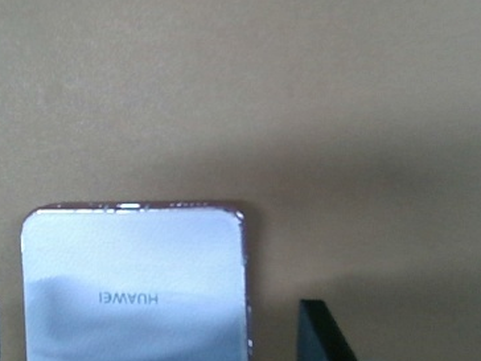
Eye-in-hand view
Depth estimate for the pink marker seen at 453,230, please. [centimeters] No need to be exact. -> There isn't a pink marker in this view.
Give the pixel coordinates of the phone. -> 136,318
